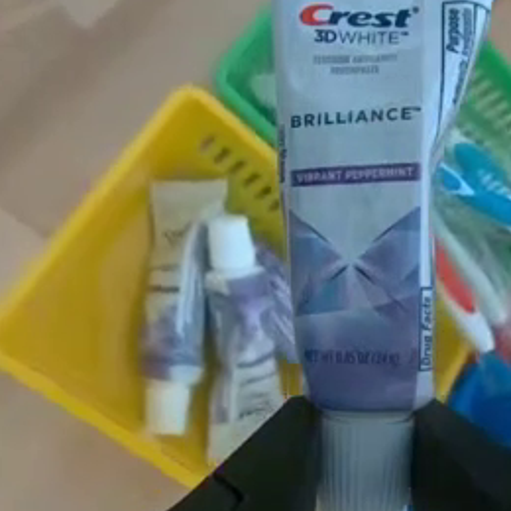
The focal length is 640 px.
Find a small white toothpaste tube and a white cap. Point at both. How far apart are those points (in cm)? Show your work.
Small white toothpaste tube: pixel (185, 201), depth: about 24.7 cm
White cap: pixel (168, 396), depth: about 24.3 cm
Difference in the image plane: about 7.5 cm
Depth difference = 24.7 - 24.3 = 0.4 cm
Distance = sqrt(difference in the image plane^2 + depth difference^2) = sqrt(7.5^2 + 0.4^2) = 7.5 cm
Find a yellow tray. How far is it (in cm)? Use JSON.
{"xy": [63, 331], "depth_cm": 24.3}
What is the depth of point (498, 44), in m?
0.368
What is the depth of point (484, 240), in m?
0.266
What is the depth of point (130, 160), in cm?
20.7
